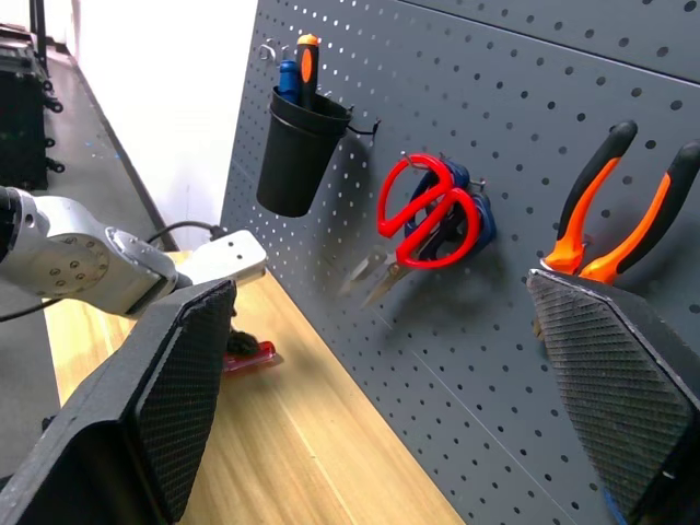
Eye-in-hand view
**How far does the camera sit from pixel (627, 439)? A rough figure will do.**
3 inches

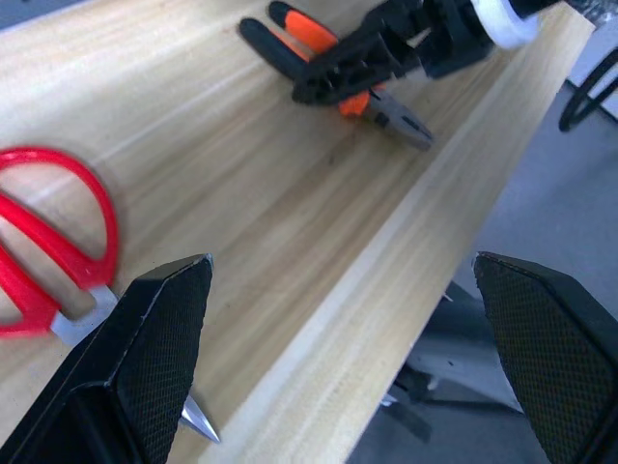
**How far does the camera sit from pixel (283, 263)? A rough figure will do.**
9 inches

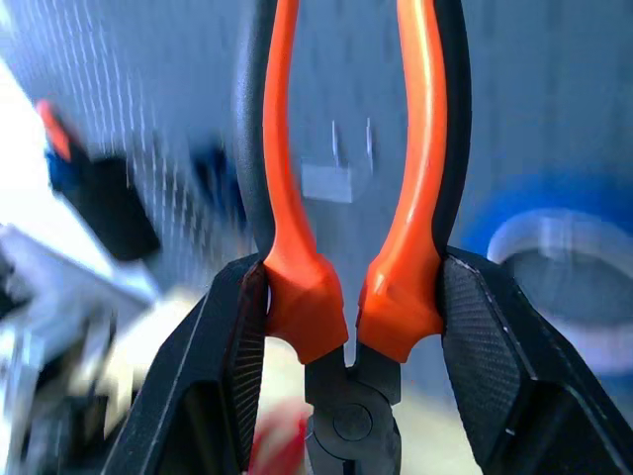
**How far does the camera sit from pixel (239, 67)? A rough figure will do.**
3 inches

